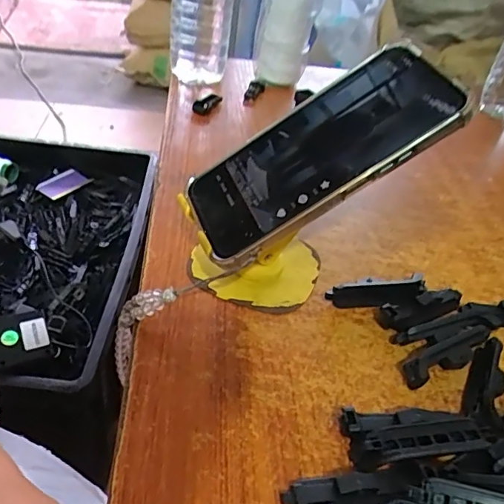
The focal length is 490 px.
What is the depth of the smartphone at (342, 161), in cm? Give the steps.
Edge pixels: (199, 227), (443, 73)
Actual size across the view ≈ 17.7 cm
Size in pixels = √((443 - 199)² + (227 - 73)²) = 289 px
Depth = focal length × actual size / size in pixels = 490 × 17.7 / 289 = 30.0 cm
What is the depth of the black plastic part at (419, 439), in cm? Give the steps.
Edge pixels: (341, 433), (501, 433)
Actual size across the view ≈ 8.6 cm
Size in pixels = 501 - 341 = 160 px
Depth = focal length × actual size / size in pixels = 490 × 8.6 / 160 = 26.3 cm
